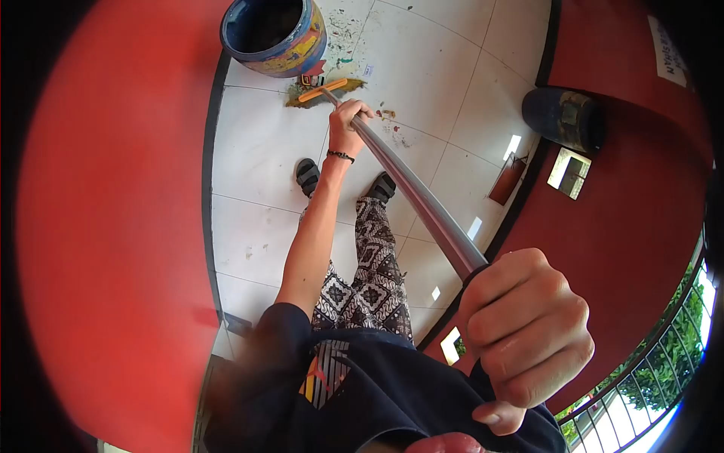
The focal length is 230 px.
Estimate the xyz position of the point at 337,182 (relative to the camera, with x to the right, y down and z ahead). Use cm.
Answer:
(-5.6, -7.9, 40.0)

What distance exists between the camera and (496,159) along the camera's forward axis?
1207 mm

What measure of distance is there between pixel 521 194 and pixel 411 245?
0.837 meters

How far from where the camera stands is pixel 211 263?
1.261 meters

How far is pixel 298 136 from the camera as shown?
1.008 m

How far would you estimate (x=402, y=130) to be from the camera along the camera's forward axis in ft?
3.529

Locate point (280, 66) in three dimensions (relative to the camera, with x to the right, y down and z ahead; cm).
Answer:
(-27.0, -48.6, 53.7)

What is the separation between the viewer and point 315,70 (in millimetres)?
854

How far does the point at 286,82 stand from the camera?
2.837 feet

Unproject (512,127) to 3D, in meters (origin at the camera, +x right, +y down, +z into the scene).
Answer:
(0.870, -0.609, 1.119)

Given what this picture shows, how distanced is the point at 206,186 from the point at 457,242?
1.343 m

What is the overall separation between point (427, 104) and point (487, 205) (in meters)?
0.743

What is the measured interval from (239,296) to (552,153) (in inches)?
93.60

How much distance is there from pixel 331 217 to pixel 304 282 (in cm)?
12.2

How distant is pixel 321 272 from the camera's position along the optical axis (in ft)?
1.284

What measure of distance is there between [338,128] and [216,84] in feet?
3.014

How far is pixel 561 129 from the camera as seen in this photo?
76.2cm

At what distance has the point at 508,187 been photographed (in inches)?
51.44
